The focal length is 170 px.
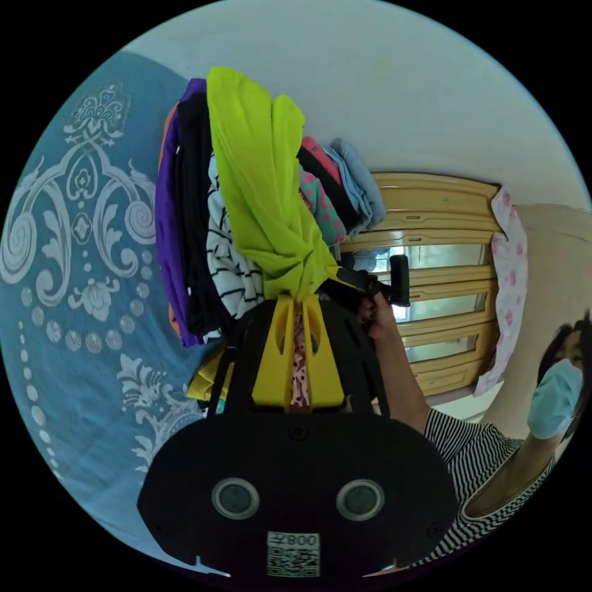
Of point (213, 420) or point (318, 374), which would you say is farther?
point (318, 374)

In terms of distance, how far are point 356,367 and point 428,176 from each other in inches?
74.18

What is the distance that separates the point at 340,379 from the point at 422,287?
6.508ft

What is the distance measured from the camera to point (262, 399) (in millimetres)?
62

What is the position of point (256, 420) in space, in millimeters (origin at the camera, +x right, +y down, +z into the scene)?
(-14, 40, 49)

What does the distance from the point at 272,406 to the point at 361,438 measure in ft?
0.117

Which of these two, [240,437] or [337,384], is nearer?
[240,437]

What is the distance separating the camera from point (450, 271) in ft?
4.690

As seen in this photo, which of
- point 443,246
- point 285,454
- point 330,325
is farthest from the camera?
point 443,246

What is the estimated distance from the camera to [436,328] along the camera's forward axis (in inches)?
64.02

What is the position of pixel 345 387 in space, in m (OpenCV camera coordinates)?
(0.020, 0.037, 0.066)

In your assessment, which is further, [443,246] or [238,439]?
[443,246]

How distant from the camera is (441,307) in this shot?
1.591m

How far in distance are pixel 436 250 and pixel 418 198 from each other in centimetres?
56.9

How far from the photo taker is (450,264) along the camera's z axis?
1418mm

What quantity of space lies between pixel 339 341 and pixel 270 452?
0.061m

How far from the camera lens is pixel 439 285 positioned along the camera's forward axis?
149.7 centimetres

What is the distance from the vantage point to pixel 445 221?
1.234 meters

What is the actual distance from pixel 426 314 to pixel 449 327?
39.9 centimetres

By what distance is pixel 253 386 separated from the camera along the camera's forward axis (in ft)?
0.217

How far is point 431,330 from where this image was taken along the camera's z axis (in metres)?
1.650

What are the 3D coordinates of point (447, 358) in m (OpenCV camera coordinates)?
(1.845, 0.713, 1.596)

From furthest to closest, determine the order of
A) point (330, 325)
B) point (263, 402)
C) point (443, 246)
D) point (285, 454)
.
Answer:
1. point (443, 246)
2. point (330, 325)
3. point (263, 402)
4. point (285, 454)
